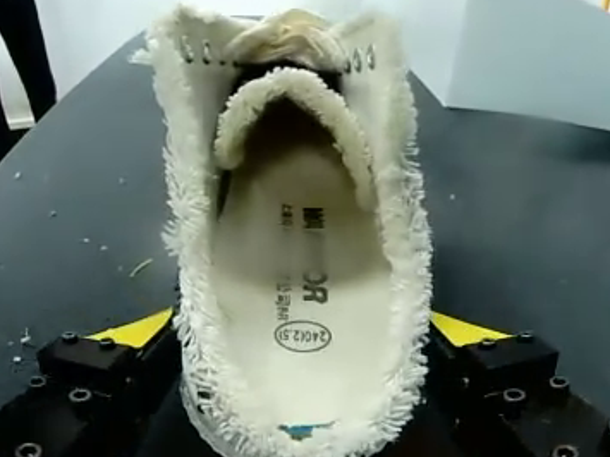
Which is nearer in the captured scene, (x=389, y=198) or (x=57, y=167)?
(x=389, y=198)

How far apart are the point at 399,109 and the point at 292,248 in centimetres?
6.1

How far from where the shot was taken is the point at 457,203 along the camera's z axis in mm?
199

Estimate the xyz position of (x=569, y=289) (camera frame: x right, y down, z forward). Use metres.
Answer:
(0.139, 0.036, 0.152)

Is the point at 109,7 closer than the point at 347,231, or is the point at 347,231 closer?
the point at 347,231

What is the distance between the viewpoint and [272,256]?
12.8 centimetres

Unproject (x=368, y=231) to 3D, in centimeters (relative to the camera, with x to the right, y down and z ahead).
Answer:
(2.4, 0.1, 13.4)

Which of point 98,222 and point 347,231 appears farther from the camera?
point 98,222

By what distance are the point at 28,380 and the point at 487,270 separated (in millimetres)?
209

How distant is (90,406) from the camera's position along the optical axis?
0.193 ft

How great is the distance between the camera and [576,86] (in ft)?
0.931

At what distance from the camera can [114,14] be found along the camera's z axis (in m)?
1.178

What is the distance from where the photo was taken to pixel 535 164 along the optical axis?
24.1cm

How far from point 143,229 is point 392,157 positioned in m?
0.127

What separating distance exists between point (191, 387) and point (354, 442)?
41mm

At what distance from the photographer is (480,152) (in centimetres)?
24.7

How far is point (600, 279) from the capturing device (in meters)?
0.157

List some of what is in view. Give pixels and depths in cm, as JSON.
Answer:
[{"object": "tongue", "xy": [284, 42], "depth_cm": 15.3}]
